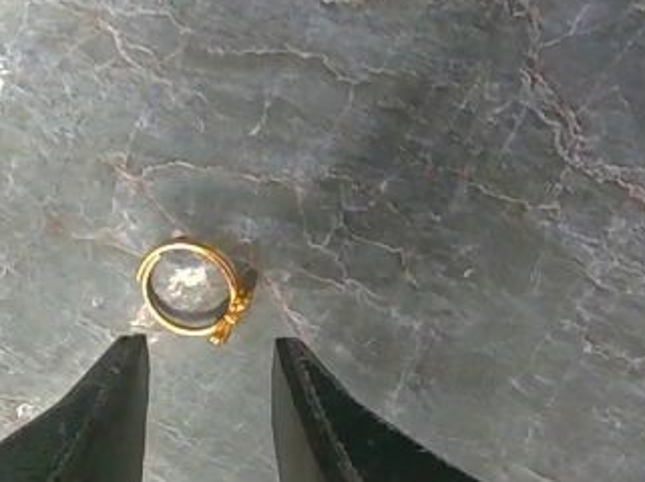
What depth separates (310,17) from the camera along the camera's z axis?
5.72 inches

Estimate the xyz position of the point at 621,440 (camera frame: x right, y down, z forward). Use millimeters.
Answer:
(66, 44, 184)

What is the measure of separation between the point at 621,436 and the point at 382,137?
0.088 metres

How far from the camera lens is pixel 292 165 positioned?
0.516 ft

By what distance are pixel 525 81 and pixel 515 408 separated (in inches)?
2.89

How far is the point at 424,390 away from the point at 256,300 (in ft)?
0.141

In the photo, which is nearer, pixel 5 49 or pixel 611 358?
pixel 5 49

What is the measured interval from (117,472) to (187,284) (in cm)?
7.1

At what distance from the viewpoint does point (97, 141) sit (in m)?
0.155

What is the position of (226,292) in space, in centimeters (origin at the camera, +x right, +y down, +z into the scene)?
(-2.1, 1.1, 16.9)

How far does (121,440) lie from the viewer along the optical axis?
10.5cm

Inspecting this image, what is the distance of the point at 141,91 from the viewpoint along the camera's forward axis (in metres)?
0.151

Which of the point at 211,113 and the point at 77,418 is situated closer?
the point at 77,418

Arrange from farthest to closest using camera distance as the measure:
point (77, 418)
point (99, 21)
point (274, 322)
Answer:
point (274, 322)
point (99, 21)
point (77, 418)

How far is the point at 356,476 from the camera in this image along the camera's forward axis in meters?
0.084

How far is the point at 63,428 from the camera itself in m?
0.095

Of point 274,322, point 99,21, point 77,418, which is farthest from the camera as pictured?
point 274,322

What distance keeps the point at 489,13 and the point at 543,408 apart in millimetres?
87

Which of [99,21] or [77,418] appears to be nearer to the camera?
[77,418]

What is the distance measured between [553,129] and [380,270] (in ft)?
0.141

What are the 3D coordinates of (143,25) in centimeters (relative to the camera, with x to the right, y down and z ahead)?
(-3.4, -4.1, 14.5)

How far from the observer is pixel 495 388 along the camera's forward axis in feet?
0.585

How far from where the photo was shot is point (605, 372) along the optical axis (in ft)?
0.579
